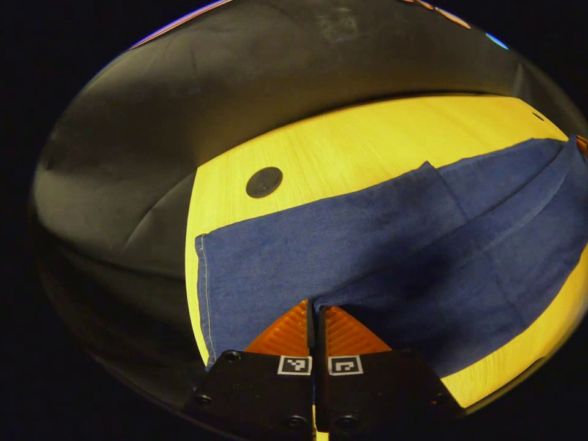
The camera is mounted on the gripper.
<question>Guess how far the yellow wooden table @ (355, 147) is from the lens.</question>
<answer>25.7 cm.</answer>
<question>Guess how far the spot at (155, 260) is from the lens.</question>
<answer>40.0 cm.</answer>
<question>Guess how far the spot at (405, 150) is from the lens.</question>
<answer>21.9 cm.</answer>
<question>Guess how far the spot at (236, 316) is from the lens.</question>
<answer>18.2 cm.</answer>
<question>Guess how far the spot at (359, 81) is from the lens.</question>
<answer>25.5 cm.</answer>
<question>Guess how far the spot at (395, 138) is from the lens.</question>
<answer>23.9 cm.</answer>
